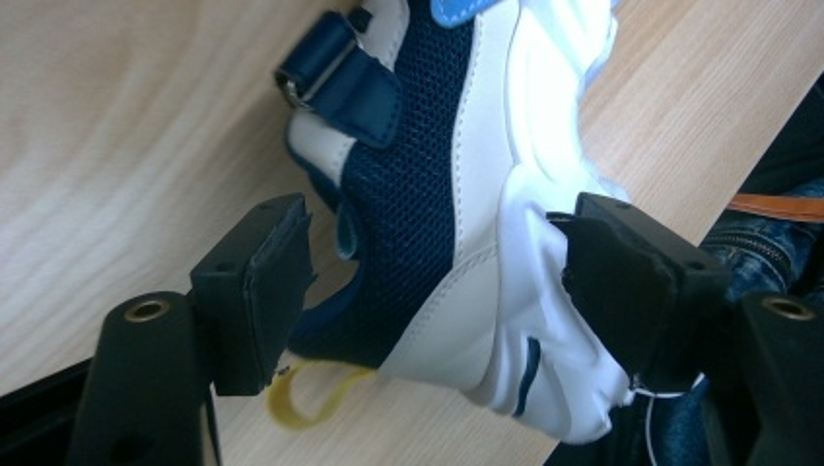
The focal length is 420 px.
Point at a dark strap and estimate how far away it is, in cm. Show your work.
Pixel: (333, 80)
Endpoints: (298, 43), (395, 127)
Apparent size = sqrt((395 - 298)**2 + (127 - 43)**2) = 128 px
True size ~ 3.3 cm
Depth = focal length * true size / apparent size = 420 * 3.3 / 128 = 10.8 cm
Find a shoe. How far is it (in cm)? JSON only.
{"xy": [434, 88], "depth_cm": 11.3}
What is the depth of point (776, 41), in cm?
23.4
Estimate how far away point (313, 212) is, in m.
0.179
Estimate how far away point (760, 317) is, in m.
0.064
